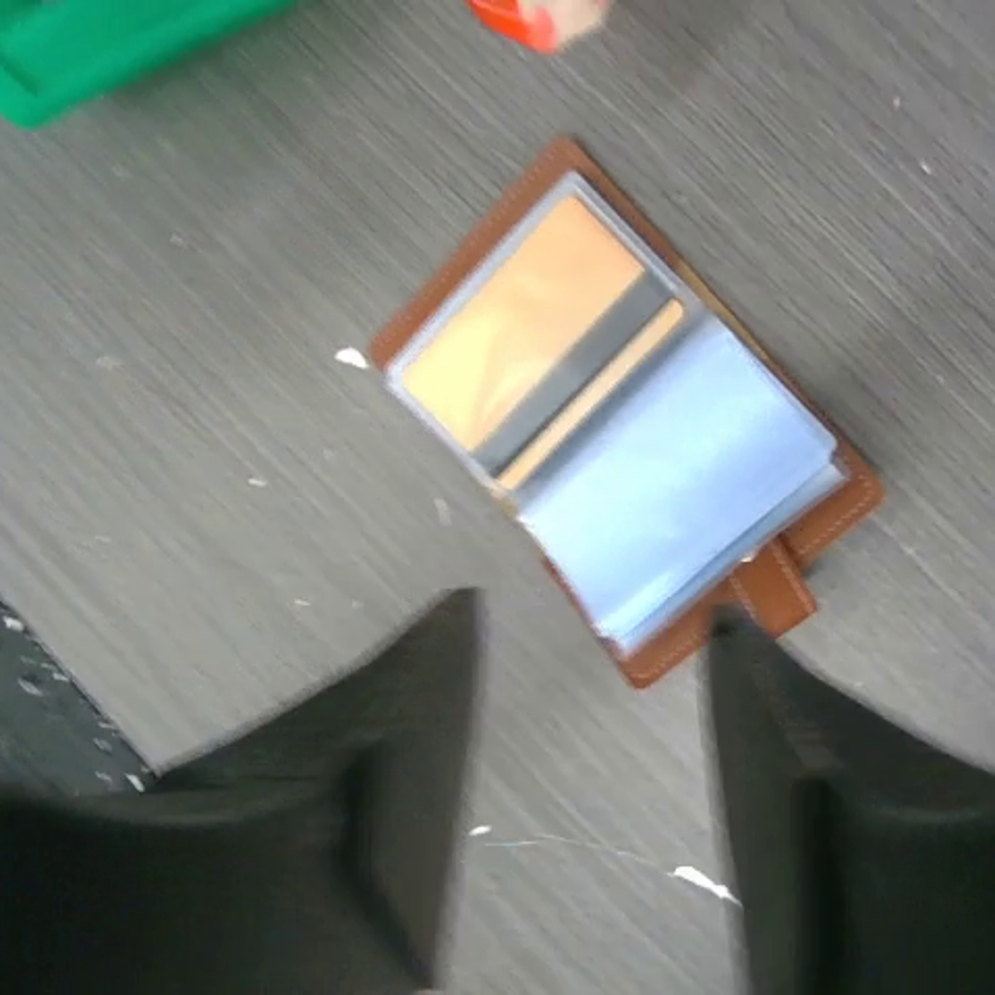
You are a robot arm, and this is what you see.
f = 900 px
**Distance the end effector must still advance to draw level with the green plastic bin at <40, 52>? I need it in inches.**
8.6 inches.

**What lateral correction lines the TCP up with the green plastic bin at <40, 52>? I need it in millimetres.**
Left by 181 millimetres.

